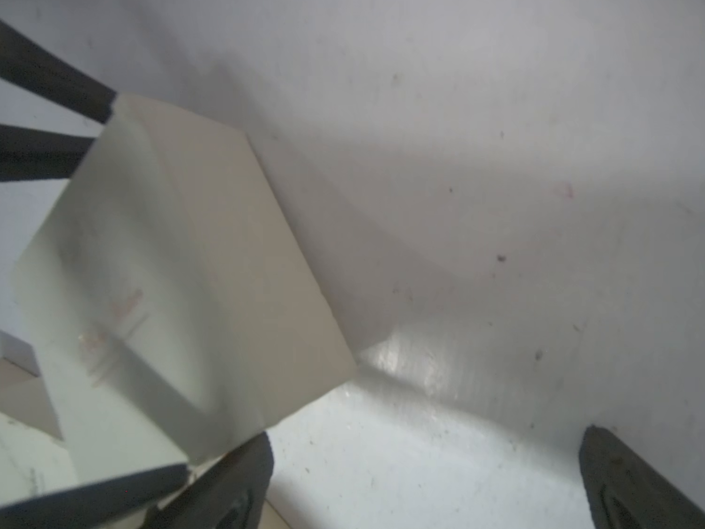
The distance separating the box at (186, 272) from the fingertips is 7.7 cm.
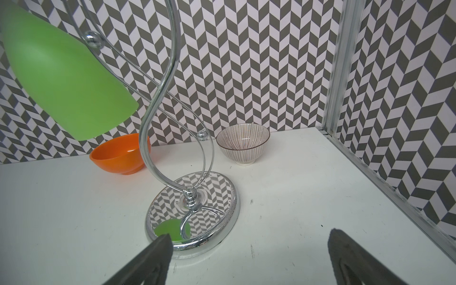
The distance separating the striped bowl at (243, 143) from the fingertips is 32.7 cm.
